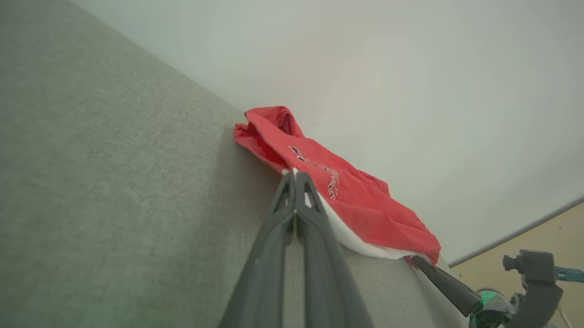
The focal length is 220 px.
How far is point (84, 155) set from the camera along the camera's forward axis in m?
0.094

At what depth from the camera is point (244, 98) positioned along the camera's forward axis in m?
0.425

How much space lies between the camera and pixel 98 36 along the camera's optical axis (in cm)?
15.6

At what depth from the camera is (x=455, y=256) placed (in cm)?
110.0

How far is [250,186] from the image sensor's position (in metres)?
0.166

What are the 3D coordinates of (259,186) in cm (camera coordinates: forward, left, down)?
(17.4, 2.6, 0.9)

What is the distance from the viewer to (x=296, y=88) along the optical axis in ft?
1.397

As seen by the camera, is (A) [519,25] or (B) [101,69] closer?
(B) [101,69]

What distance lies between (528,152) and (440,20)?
567mm

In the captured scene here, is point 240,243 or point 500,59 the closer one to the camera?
point 240,243

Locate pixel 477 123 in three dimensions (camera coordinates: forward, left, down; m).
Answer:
(0.545, -0.471, -0.132)

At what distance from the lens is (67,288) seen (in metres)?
0.066

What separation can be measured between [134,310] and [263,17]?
0.401 m

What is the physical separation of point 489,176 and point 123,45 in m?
0.949

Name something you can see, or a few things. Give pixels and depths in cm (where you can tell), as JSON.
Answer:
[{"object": "pale wall", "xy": [365, 68], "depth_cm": 42.0}, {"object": "garment", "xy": [360, 200]}]

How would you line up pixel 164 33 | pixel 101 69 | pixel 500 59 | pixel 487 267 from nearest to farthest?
pixel 101 69 → pixel 164 33 → pixel 500 59 → pixel 487 267

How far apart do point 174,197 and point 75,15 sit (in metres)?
0.175

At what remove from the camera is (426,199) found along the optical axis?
2.381 feet
